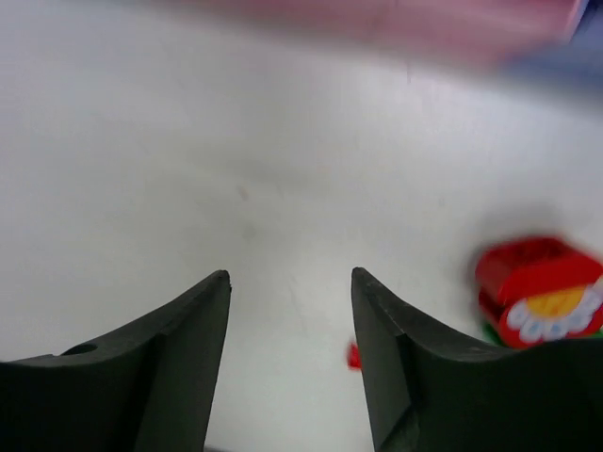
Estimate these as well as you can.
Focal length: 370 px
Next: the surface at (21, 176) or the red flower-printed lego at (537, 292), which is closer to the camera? the red flower-printed lego at (537, 292)
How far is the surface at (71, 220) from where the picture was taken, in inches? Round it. 11 inches
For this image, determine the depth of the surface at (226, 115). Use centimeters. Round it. 25 centimeters
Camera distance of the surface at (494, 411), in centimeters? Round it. 4 centimeters
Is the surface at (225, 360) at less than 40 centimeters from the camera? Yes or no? yes
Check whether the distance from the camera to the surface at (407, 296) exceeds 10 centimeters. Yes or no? yes
